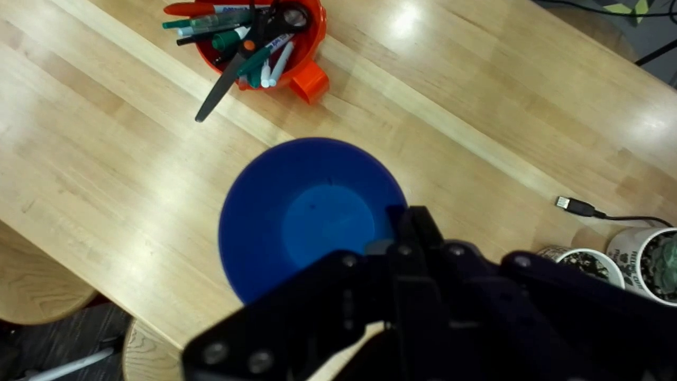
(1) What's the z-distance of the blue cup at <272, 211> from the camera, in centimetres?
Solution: 19.0 centimetres
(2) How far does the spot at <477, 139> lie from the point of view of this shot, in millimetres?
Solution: 473 millimetres
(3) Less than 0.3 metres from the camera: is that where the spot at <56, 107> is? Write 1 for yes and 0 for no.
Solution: 0
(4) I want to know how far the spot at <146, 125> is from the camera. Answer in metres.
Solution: 0.485 metres
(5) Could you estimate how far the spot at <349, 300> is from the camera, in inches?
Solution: 4.6 inches
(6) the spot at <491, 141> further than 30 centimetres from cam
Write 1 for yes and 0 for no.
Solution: 1
